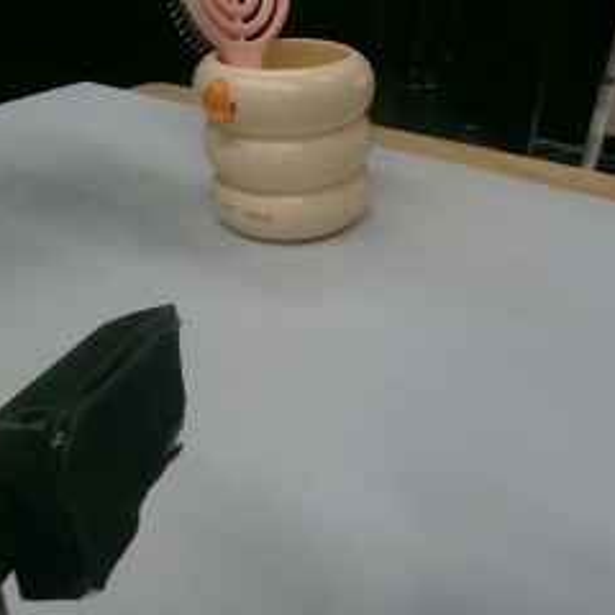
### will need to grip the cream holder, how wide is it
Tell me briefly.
0.095 m or so.

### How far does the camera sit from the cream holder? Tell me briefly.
0.295 m.

